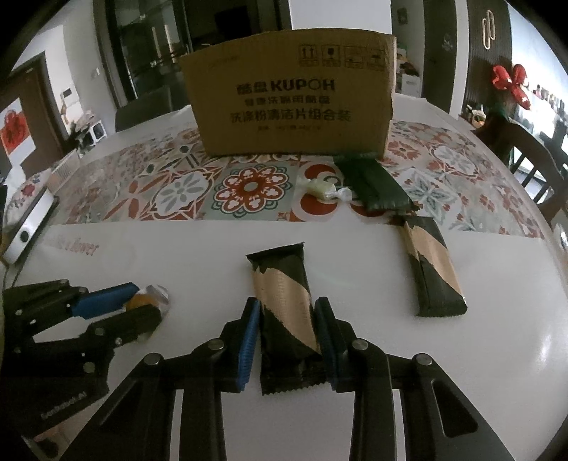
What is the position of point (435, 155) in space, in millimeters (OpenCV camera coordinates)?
(206, -123, 237)

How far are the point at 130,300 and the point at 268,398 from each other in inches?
4.60

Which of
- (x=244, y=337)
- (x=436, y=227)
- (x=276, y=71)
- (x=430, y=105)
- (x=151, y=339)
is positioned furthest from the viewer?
(x=430, y=105)

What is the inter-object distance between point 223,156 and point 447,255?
278 millimetres

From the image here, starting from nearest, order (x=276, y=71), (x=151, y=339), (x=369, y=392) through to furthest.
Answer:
1. (x=369, y=392)
2. (x=151, y=339)
3. (x=276, y=71)

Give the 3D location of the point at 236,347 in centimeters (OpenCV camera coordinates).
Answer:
(-2.0, 4.1, 7.8)

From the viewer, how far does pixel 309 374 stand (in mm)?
96

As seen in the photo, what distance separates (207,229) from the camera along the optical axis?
18.2cm

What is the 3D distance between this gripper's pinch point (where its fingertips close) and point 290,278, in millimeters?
16

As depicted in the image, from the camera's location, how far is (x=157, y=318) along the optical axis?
0.123 meters

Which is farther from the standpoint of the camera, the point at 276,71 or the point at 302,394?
the point at 276,71

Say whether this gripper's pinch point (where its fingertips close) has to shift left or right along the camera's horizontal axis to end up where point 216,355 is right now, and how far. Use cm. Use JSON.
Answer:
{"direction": "left", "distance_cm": 2.7}

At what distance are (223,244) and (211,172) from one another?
125mm

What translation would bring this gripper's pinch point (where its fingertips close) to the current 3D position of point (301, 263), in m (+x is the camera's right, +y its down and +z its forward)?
(0.008, -0.024, 0.009)

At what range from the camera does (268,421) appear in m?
0.088

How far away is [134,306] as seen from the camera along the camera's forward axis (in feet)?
0.399

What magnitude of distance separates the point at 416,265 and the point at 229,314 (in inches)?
5.04

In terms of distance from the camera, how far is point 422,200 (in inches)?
7.10

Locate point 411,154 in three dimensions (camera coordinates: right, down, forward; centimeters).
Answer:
(16.4, -11.8, 23.7)

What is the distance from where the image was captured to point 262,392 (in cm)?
9.6

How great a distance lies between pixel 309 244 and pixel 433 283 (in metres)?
0.093

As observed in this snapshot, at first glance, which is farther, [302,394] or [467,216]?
[467,216]

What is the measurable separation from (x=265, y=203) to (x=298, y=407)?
16.2 cm

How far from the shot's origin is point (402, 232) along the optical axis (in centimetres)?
15.6

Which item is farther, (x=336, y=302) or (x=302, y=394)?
(x=336, y=302)

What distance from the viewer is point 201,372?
61mm

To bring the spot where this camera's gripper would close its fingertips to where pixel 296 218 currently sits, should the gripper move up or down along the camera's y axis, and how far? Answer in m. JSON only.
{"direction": "up", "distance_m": 0.058}
